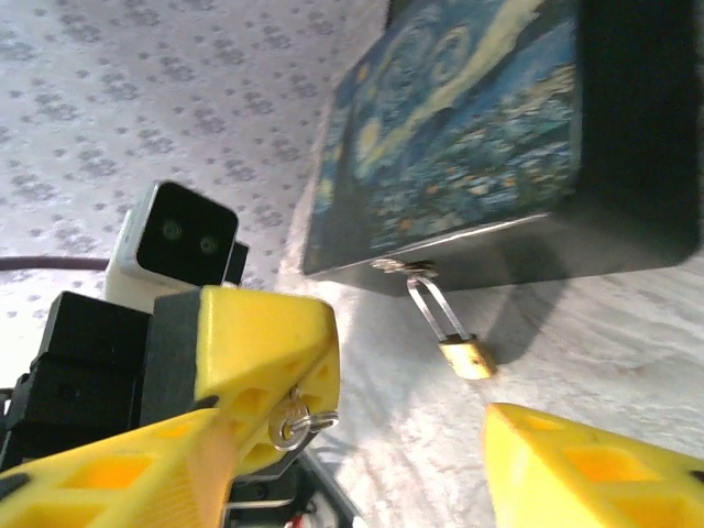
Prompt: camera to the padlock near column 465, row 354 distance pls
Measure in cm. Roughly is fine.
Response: Close to 25 centimeters.

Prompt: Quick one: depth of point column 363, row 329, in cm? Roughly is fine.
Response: Around 41 centimeters.

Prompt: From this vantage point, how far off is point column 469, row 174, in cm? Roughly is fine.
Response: Estimated at 18 centimeters.

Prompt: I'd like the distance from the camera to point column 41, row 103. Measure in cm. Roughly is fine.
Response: 58 centimeters.

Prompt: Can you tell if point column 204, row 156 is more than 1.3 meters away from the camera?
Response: no

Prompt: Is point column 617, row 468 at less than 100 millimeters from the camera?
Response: yes

